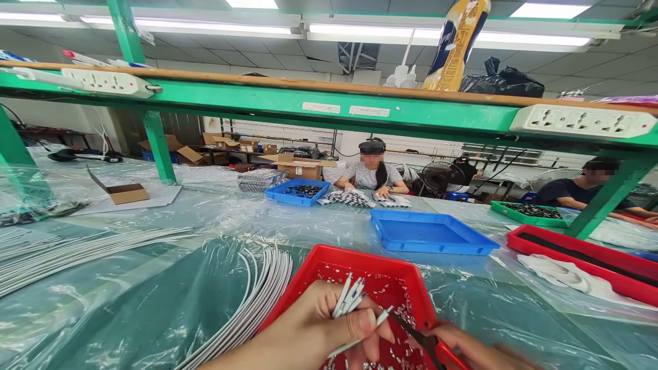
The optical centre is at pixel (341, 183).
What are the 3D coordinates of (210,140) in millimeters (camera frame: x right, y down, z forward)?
(-2421, -1059, 2958)

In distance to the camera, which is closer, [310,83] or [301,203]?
[310,83]

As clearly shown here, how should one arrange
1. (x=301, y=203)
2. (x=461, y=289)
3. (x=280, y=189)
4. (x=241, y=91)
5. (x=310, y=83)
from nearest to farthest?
(x=310, y=83), (x=241, y=91), (x=461, y=289), (x=301, y=203), (x=280, y=189)

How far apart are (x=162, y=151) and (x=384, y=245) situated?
1.11 meters

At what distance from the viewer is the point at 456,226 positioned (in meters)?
0.68

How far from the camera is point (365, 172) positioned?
1240 millimetres

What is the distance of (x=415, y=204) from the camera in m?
0.93

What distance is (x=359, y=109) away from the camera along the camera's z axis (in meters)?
0.31

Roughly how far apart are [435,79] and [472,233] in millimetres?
667

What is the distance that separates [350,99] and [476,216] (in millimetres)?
1010

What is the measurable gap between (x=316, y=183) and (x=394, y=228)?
0.62 metres

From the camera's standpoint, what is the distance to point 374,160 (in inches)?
42.75

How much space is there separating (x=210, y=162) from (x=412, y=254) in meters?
3.84

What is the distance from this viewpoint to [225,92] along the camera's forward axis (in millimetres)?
327

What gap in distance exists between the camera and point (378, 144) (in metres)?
0.97

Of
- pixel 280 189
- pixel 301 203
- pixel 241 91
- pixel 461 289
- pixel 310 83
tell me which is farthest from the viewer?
pixel 280 189

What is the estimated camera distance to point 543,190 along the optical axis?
1416mm

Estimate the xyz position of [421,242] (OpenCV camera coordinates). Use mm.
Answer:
(245, 239, 491)

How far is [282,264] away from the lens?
39.2 centimetres

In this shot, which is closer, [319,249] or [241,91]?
[241,91]

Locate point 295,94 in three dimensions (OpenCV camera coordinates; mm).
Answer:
(-90, -230, 312)

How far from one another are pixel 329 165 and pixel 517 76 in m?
1.14

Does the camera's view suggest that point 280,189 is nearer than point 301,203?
No
